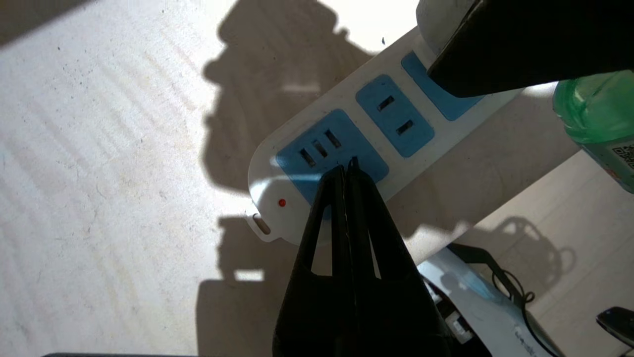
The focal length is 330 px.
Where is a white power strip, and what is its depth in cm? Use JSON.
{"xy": [283, 207], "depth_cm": 14.1}
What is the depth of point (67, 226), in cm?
15.9
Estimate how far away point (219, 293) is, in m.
0.163
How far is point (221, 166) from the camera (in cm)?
16.5
